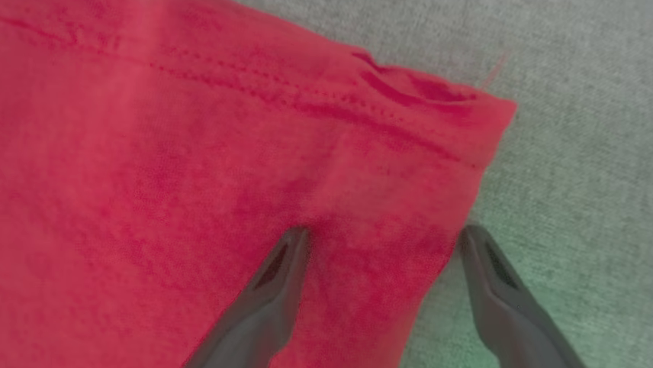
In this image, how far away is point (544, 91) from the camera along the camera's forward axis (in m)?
0.114

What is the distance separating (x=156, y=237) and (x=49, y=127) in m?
0.046

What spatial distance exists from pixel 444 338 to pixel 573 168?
68 millimetres

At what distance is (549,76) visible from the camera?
0.114m

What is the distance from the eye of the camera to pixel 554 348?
64mm

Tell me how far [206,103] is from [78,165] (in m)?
0.046

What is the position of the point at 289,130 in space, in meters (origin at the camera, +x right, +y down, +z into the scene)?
(-0.012, -0.018, 0.126)

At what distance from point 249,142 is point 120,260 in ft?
0.175

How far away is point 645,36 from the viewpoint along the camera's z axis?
0.110m

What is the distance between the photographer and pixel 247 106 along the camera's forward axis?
125 millimetres

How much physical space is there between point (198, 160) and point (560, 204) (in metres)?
0.117

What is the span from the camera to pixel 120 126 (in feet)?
0.397

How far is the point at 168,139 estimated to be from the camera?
0.412 feet

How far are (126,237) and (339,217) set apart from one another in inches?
2.81

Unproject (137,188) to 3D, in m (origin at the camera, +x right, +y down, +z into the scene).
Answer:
(-0.061, 0.001, 0.131)

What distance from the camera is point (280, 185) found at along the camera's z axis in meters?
0.121

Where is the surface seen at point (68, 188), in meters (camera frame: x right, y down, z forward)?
(-0.083, 0.001, 0.132)

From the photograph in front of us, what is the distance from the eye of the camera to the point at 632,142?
0.363ft
